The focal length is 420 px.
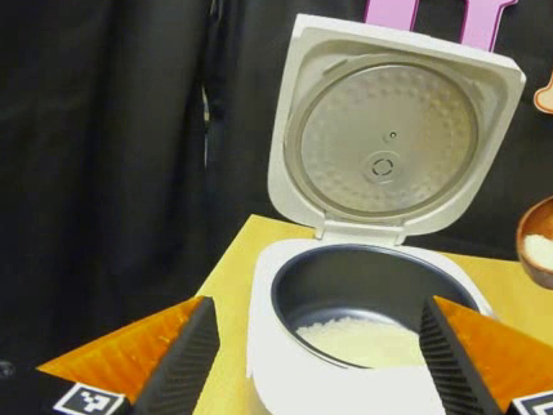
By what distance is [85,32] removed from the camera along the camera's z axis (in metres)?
0.498

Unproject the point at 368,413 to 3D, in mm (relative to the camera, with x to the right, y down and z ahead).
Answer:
(47, 140, 210)

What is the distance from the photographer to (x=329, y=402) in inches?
8.58

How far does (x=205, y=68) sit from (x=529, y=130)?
25.58 inches

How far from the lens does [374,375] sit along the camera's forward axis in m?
0.239

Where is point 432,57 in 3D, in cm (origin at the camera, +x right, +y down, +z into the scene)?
(13.4, -14.4, 31.4)

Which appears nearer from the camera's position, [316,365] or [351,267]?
[316,365]

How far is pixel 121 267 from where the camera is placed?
789mm

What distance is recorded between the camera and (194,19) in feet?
2.149

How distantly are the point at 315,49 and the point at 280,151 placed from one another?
0.370 ft

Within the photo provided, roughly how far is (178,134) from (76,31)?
0.306m

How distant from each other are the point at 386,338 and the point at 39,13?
619 mm

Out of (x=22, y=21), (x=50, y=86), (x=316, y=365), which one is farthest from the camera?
(x=50, y=86)

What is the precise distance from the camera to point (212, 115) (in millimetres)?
808

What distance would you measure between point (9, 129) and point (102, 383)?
19.30 inches

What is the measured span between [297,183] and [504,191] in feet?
1.815

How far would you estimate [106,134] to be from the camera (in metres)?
0.637

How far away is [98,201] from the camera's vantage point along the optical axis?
26.93 inches

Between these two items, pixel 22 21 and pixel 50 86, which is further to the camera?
pixel 50 86

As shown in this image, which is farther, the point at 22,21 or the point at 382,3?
the point at 382,3

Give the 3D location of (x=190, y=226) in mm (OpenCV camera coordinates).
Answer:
(-188, 51, 890)

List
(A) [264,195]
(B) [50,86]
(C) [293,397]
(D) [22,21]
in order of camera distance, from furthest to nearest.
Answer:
(A) [264,195] > (B) [50,86] > (D) [22,21] > (C) [293,397]

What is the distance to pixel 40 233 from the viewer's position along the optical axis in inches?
22.11
